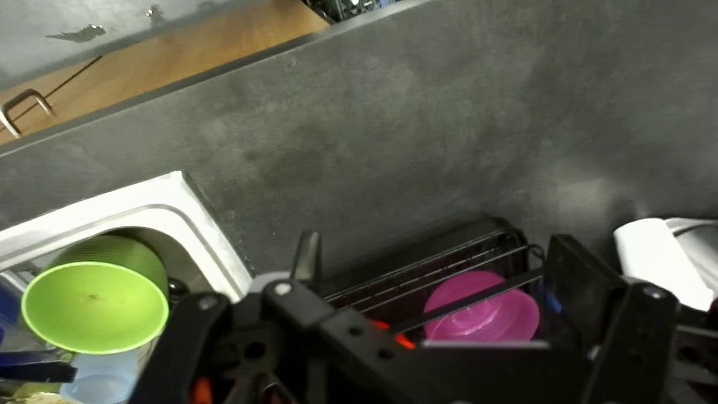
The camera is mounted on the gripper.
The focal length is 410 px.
Prompt: Of pixel (616, 65) and pixel (378, 66), which sits deeper in the scene?
Response: pixel (616, 65)

Prompt: does pixel (341, 29) sit further than 77 centimetres away from the lens
True or false?
Response: false

Prompt: In terms of distance to the camera, which is greater: pixel (587, 202) or pixel (615, 28)?
Response: pixel (587, 202)

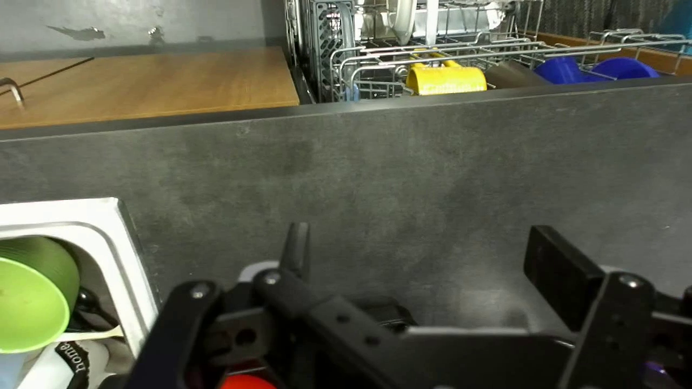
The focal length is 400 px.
Prompt: Of pixel (541, 368) and pixel (230, 104), which sits deeper in the scene?
Response: pixel (230, 104)

Prompt: does pixel (199, 15) sit further than 50 centimetres away from the lens
True or false?
Response: true

Prompt: In terms of distance to the camera, which is greater: pixel (243, 135) or pixel (390, 306)?
Response: pixel (390, 306)

